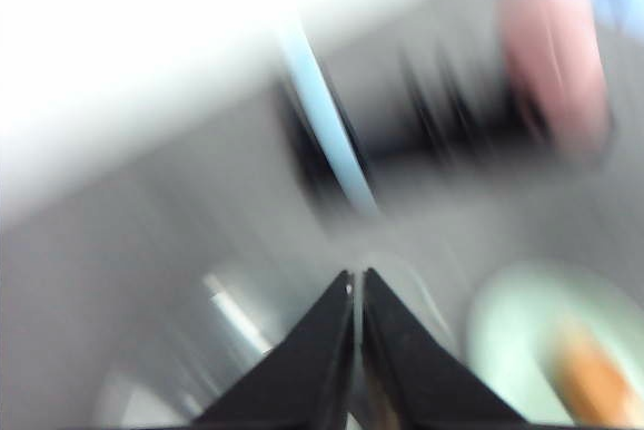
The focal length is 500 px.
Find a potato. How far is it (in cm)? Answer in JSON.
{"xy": [595, 385], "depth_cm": 47.2}
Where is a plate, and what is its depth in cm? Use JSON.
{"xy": [517, 341], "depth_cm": 52.4}
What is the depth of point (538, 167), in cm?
67.6
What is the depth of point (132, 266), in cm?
56.0
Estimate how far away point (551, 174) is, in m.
0.670
